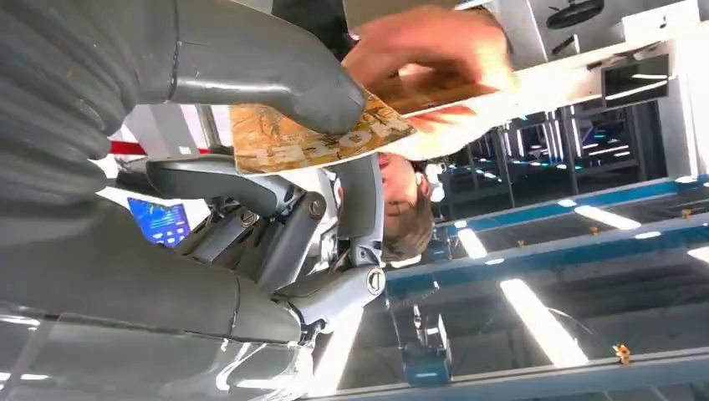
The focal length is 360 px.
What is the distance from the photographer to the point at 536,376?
2.112 m

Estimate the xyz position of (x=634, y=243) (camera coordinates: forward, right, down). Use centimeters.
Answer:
(365.7, 285.1, 41.1)

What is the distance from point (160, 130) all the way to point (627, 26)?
257.8cm

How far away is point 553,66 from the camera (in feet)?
7.437

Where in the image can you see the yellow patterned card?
(313, 137)

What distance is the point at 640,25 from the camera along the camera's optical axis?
212.9 centimetres

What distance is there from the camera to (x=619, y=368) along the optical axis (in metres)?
2.035

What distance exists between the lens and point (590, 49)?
2197 mm

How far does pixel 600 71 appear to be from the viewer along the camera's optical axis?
2.437 meters

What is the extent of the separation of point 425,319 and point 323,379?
1003 millimetres

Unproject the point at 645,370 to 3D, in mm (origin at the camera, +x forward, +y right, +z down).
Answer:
(2018, 1638, 943)

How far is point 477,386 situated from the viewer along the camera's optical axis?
2.147m

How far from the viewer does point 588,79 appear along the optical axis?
247.6cm

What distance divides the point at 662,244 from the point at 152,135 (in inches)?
179.25
